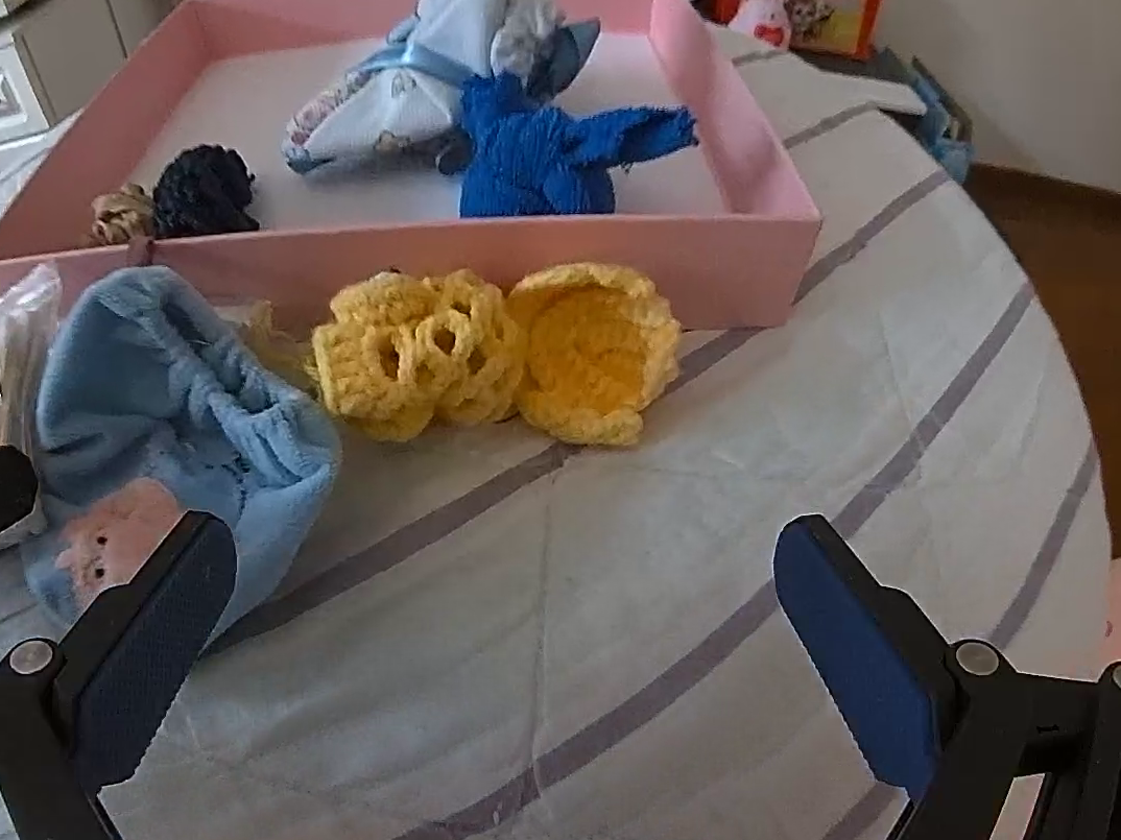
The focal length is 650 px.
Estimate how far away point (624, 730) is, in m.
0.126
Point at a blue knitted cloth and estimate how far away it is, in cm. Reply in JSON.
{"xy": [540, 161], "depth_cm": 19.5}
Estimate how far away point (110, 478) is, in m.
0.151
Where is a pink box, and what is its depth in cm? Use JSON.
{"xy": [725, 264], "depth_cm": 18.2}
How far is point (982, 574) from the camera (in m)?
0.139
